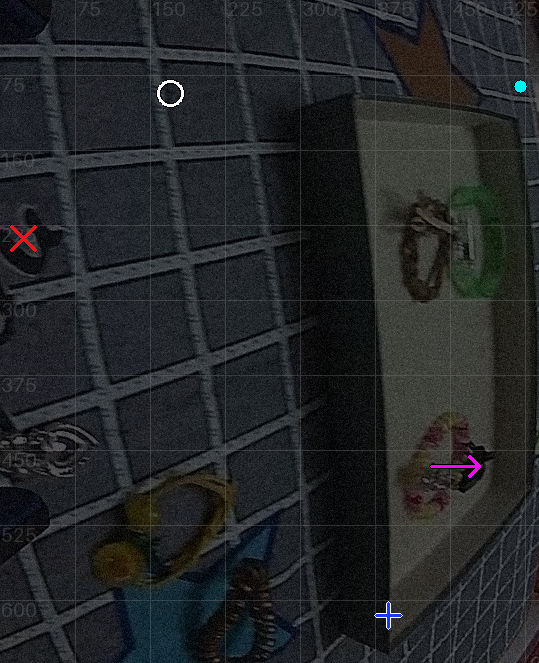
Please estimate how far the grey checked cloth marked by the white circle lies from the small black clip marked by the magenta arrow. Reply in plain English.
A string stretched from the grey checked cloth marked by the white circle to the small black clip marked by the magenta arrow would measure 31.1 cm.
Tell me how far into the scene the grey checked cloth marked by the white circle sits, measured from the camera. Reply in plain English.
The grey checked cloth marked by the white circle sits 19.5 cm from the camera.
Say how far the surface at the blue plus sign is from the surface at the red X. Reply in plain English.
Going straight from the surface at the blue plus sign to the surface at the red X covers 25.3 cm.
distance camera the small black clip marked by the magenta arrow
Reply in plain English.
The z-distance from the camera to the small black clip marked by the magenta arrow is 36.7 cm.
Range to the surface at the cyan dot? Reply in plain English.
In this image, the depth of the surface at the cyan dot is roughly 45.9 cm.
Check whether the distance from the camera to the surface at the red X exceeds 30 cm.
No
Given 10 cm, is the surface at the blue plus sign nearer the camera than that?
No
